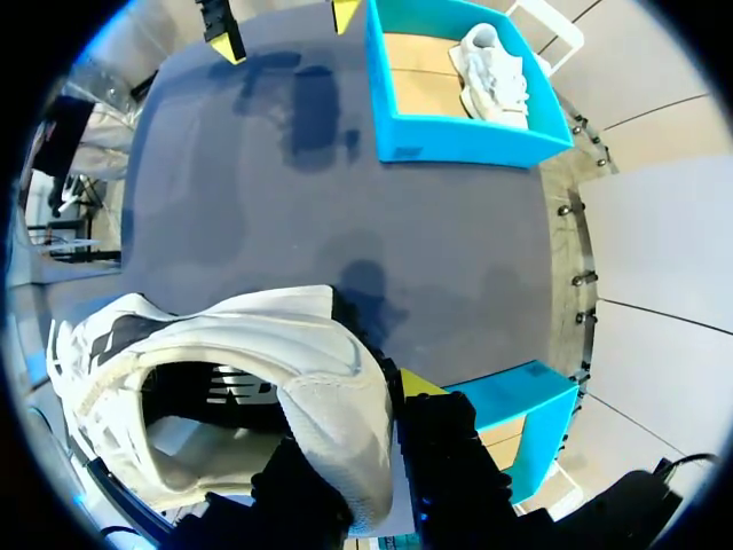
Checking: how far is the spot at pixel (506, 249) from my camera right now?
Close to 39.9cm.
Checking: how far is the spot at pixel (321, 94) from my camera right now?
Close to 33.6cm.
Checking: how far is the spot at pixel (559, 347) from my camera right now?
Close to 134.3cm.
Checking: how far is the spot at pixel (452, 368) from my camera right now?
Close to 41.1cm.
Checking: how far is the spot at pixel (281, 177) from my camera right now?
Close to 34.8cm.
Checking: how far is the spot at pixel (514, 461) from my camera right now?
Close to 46.2cm.
